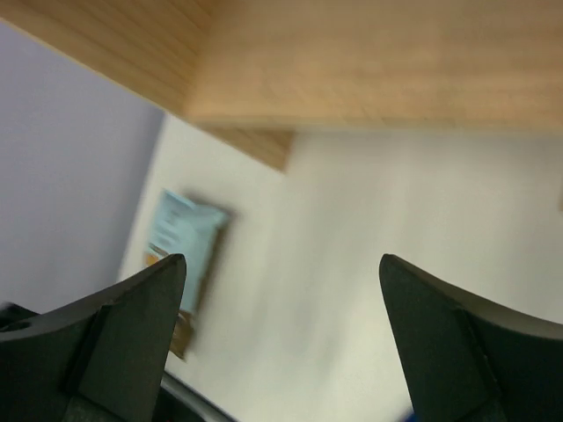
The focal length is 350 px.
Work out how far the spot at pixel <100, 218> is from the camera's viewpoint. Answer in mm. About 780 millimetres from the camera.
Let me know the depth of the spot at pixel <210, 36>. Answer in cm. I'd say 41.6 centimetres.
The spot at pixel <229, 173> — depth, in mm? Approximately 658 millimetres.
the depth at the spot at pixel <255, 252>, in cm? 58.0 centimetres, roughly.
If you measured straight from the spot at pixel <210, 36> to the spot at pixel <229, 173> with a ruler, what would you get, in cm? Around 27.9 centimetres.
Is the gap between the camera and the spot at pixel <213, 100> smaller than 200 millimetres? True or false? False.
